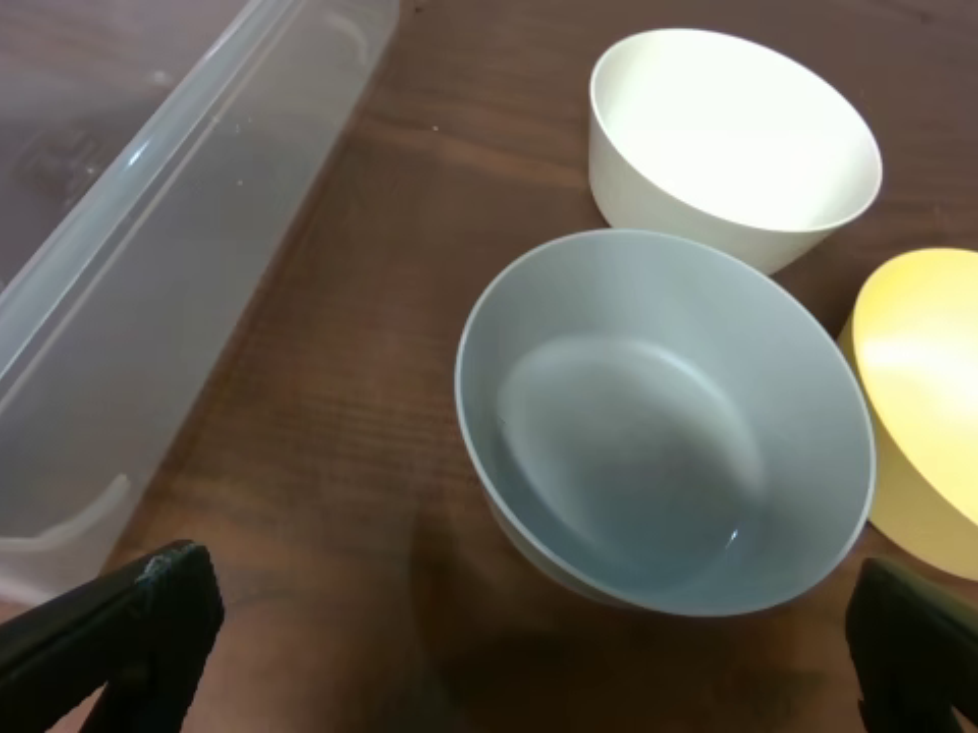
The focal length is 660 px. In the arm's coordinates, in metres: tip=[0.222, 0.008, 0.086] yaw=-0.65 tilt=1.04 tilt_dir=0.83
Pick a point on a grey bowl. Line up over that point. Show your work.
Grey bowl: at (663, 418)
Going straight down, the gripper lands at: (467, 706)
Gap right in the picture ~ 0.064 m
Gap up in the picture ~ 0.093 m
Picture right, in the arm's axes = (cos(yaw), sin(yaw)) = (cos(-0.65), sin(-0.65)) = (0.796, -0.605)
Picture up, in the arm's axes = (-sin(yaw), cos(yaw)) = (0.605, 0.796)
Move = gap right * picture right + gap up * picture up = 0.064 * (0.796, -0.605) + 0.093 * (0.605, 0.796) = (0.107, 0.035) m
Target = tip + move = (0.222, 0.008) + (0.107, 0.035) = (0.329, 0.043) m
Distance to move = sqrt(0.107**2 + 0.035**2) = 0.113 m
Lined up to begin with (within 0.02 m)? 0.113 >= 0.02, so no
